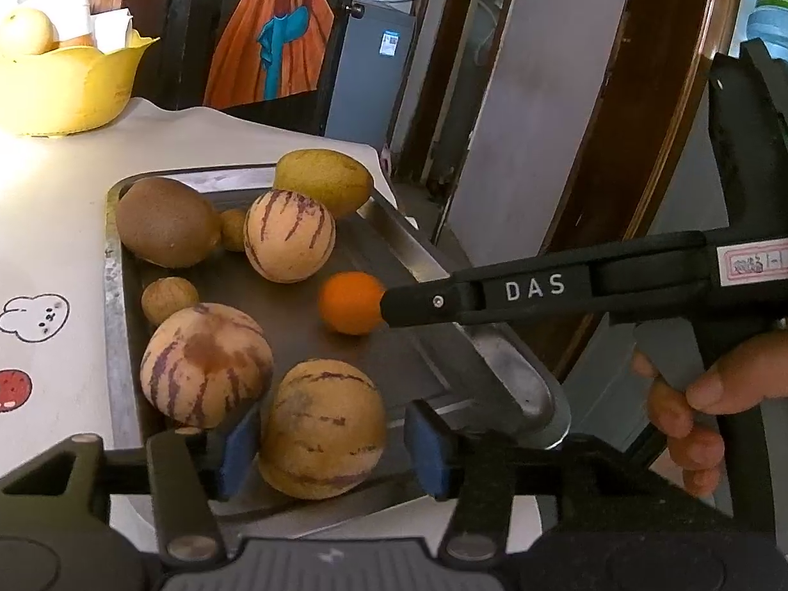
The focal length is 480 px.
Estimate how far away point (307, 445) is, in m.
0.14
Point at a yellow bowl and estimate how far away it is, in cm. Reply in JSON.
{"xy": [62, 84], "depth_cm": 35.6}
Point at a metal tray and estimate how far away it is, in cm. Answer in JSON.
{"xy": [507, 363], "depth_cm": 23.7}
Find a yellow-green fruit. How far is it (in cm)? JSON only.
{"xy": [324, 182], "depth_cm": 30.8}
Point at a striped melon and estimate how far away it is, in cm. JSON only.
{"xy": [322, 429], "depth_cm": 14.1}
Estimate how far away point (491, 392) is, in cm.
22.7
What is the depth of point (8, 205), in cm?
29.0
